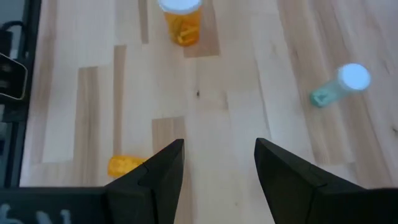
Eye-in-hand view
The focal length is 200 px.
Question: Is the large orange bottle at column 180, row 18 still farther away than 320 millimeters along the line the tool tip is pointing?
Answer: No

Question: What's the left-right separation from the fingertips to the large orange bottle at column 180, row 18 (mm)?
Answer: About 33 millimeters left, I think.

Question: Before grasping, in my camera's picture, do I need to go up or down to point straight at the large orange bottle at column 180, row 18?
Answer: Go up.

